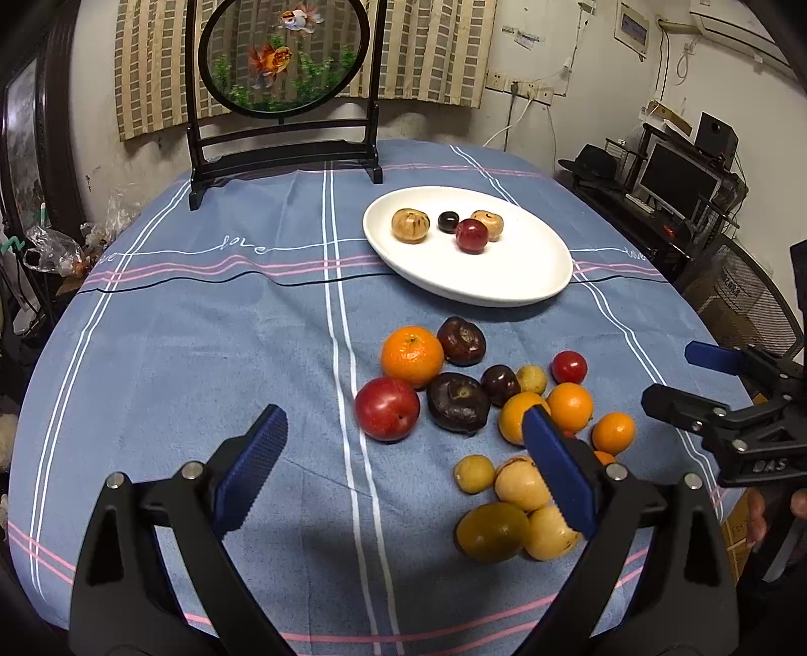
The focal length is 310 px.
<question>Would the white plate at pixel [525, 267] have to shift to the right or to the left to be centred horizontally in the shot?
[A] left
[B] right</question>
<answer>A</answer>
<question>To reach the white plate at pixel [525, 267], does the red fruit at pixel [388, 404] need to go left or right, judging by the image?
[A] right
[B] left</question>
<answer>A</answer>
<question>Tell me whether the red fruit at pixel [388, 404] needs to go down or up in the image to reach the black stand at pixel [359, 153].
[A] up
[B] down</question>
<answer>A</answer>
